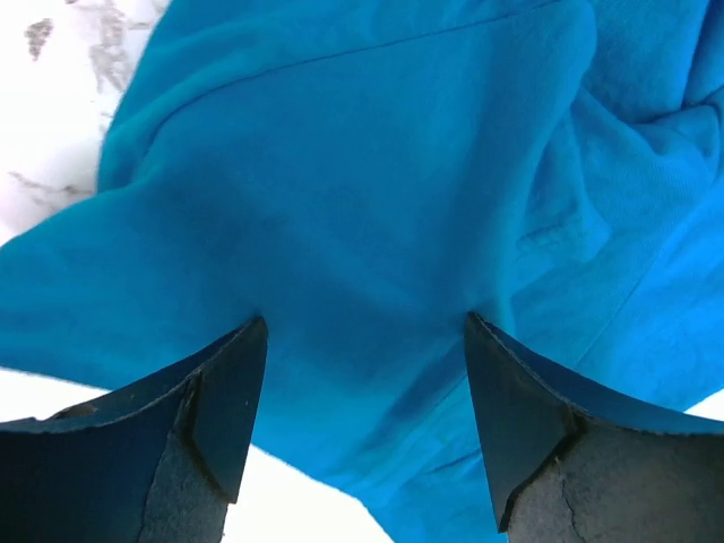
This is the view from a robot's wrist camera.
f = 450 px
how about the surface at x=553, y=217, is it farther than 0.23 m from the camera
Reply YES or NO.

NO

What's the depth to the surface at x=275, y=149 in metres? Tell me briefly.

The camera is 0.130 m from the surface at x=275, y=149.

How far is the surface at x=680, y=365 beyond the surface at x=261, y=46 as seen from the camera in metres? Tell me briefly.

Roughly 0.043 m farther from the camera.

